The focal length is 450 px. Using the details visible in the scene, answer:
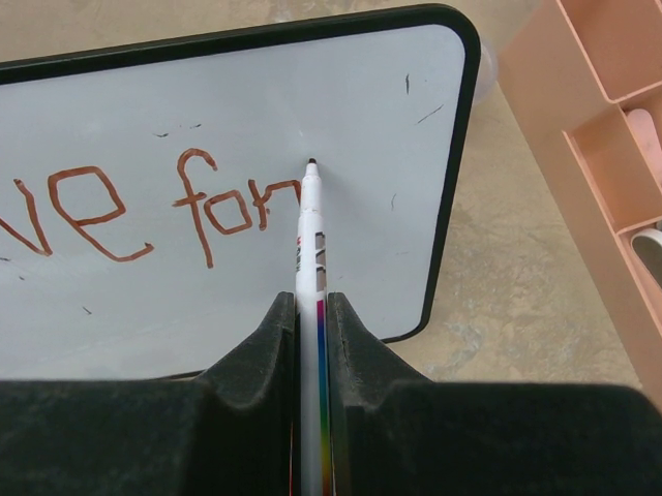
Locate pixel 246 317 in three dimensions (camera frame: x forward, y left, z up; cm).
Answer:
(25.6, 4.9, -4.0)

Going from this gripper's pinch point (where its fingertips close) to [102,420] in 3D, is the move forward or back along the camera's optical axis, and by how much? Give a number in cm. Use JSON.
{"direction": "back", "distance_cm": 11.8}

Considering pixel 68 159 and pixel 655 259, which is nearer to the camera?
pixel 68 159

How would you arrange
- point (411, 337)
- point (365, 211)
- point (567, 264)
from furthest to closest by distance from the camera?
point (567, 264), point (411, 337), point (365, 211)

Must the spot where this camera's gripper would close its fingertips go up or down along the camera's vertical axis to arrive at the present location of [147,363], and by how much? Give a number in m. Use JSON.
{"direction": "down", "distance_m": 0.054}

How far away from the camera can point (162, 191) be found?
18.6cm

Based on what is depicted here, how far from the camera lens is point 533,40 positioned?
0.317m

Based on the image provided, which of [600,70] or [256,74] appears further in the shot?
[600,70]

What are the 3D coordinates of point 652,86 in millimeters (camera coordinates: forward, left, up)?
(284, -200, 101)

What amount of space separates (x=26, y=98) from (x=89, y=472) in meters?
0.162

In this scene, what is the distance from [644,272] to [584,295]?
0.042m

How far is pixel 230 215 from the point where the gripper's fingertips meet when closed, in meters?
0.072

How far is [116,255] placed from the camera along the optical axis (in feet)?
0.677

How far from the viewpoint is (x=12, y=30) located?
1.106ft

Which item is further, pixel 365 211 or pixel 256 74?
pixel 365 211

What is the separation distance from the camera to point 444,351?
0.336 m

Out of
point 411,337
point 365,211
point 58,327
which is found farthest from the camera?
point 411,337

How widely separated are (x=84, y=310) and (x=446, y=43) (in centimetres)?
21.2

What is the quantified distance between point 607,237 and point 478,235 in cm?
8.7

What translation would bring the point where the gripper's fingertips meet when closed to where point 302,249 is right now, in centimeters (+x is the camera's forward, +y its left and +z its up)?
(0.3, 0.4, 1.7)

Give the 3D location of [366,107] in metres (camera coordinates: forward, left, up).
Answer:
(0.174, -0.014, 0.054)

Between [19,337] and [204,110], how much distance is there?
17.5 centimetres

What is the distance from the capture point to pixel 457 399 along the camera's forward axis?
0.109 ft

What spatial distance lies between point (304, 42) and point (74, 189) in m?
0.108

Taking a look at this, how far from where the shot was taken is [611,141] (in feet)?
1.054

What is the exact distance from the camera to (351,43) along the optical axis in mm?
156

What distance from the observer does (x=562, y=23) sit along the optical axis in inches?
11.24
